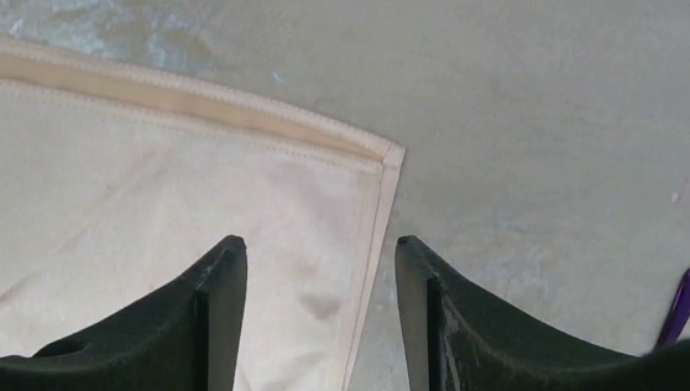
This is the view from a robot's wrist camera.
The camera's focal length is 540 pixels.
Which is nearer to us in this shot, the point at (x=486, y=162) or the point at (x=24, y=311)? The point at (x=24, y=311)
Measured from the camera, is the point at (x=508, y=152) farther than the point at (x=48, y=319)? Yes
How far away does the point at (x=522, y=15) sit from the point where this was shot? About 27 cm
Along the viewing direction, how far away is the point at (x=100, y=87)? About 23 cm
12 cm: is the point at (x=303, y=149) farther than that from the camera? Yes
